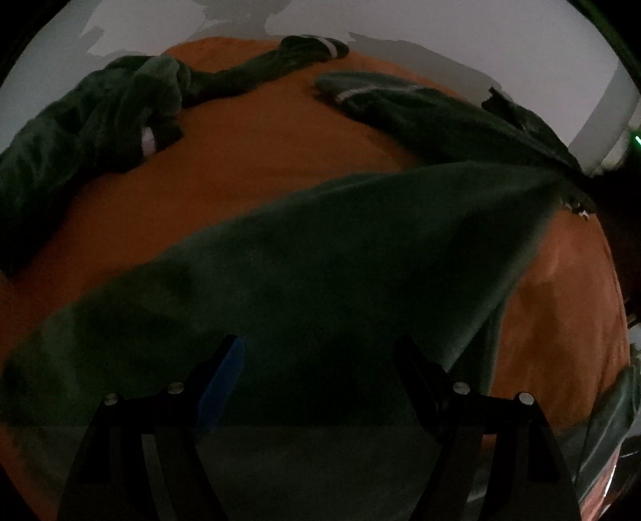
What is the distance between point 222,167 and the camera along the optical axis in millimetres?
192

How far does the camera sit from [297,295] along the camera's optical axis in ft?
0.45

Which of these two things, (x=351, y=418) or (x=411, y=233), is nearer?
(x=351, y=418)

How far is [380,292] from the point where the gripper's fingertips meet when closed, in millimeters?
42

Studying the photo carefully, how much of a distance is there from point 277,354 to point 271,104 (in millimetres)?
286

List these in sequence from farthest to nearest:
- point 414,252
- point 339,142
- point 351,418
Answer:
point 339,142
point 414,252
point 351,418

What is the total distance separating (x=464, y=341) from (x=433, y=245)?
2.46 inches

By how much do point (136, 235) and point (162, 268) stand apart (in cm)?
5.1

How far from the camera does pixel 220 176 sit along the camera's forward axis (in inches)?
7.38

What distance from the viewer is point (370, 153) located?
9.12 inches

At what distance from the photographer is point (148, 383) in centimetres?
10.3

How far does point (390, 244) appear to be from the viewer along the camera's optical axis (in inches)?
5.87

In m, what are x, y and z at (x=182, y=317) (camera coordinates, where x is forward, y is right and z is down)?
(0.125, -0.078, 0.030)

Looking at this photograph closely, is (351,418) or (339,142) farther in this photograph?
(339,142)

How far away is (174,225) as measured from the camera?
161 mm

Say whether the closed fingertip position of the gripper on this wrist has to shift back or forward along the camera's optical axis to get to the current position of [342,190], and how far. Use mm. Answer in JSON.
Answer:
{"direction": "forward", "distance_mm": 33}

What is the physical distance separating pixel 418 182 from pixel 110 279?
0.23 metres

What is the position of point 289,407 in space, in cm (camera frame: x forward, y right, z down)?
(10.8, -1.4, 7.0)

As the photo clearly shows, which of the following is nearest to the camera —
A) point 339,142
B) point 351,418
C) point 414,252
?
point 351,418

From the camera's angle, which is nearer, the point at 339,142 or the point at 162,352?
the point at 162,352

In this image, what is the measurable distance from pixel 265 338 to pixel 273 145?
0.18 meters

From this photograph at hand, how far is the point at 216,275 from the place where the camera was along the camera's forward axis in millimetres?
137

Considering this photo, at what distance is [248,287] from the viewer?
5.37 inches

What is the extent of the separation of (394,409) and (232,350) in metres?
0.08

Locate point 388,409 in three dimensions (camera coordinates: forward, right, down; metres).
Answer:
(0.105, 0.035, 0.072)

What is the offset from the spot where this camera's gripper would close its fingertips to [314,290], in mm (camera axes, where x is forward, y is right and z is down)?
(9, -2, -21)

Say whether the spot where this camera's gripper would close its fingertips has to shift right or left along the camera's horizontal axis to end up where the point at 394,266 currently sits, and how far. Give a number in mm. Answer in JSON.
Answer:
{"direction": "right", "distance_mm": 47}
